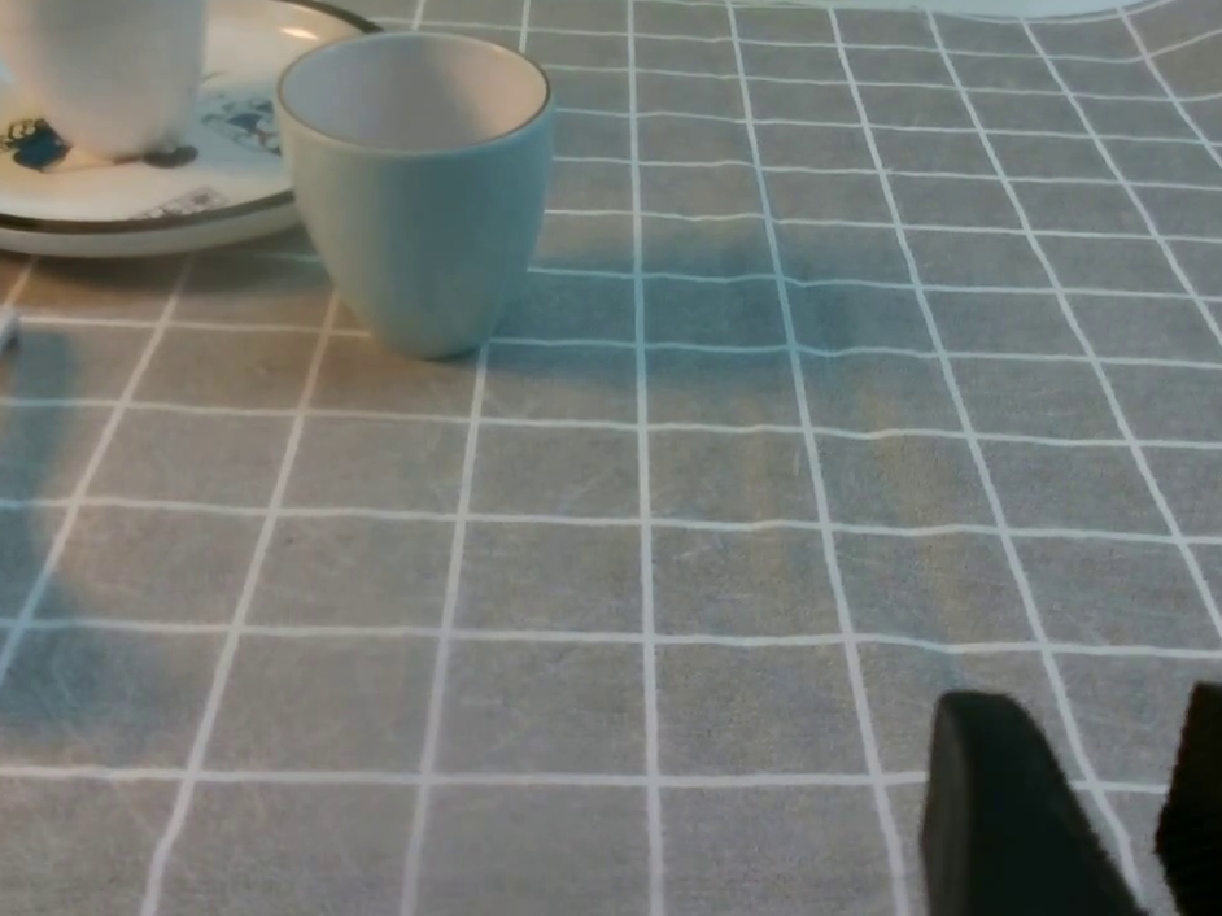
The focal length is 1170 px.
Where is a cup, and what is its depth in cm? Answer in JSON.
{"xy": [411, 109], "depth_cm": 34.9}
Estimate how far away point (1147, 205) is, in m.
0.458
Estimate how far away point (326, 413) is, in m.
0.335
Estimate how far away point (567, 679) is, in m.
0.274
